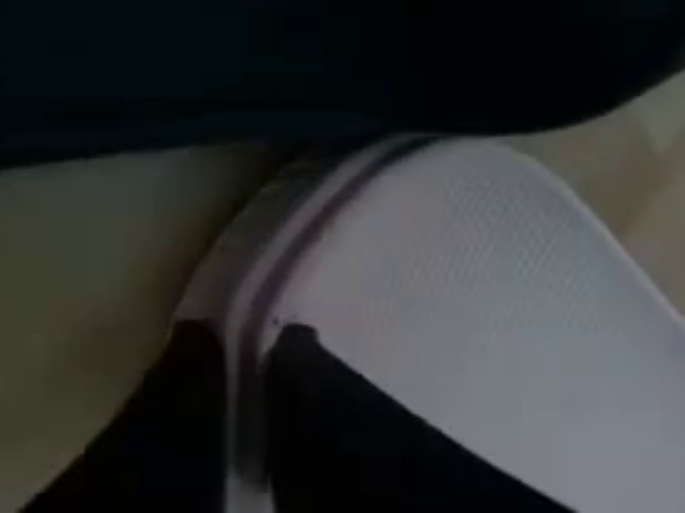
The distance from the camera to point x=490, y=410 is 152 mm.
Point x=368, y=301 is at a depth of 131 mm.
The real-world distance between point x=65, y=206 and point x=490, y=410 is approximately 84 mm.
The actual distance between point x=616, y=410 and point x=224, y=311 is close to 93 mm.
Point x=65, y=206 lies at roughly 110 mm from the camera.
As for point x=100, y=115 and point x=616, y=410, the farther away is point x=616, y=410.
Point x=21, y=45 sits 98 mm from the camera.
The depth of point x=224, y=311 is 114 mm.
